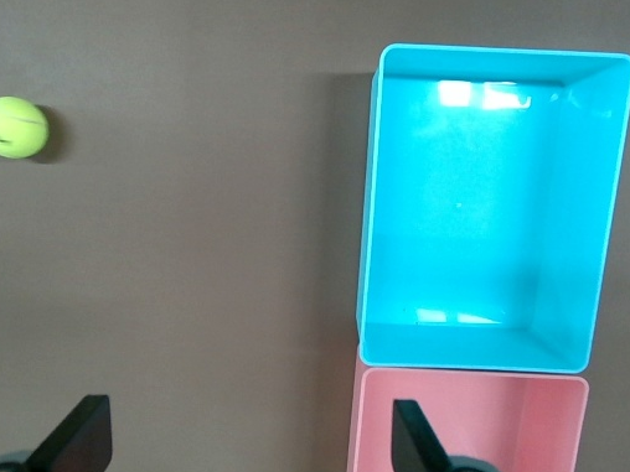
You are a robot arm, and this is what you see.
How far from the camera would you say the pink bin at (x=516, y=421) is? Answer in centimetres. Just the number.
61.1
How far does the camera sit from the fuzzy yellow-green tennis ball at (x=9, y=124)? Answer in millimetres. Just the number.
505
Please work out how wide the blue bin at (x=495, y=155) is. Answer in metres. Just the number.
0.243
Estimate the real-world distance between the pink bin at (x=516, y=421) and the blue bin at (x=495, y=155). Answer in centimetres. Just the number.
34.1
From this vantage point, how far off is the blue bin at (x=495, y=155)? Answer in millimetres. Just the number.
558
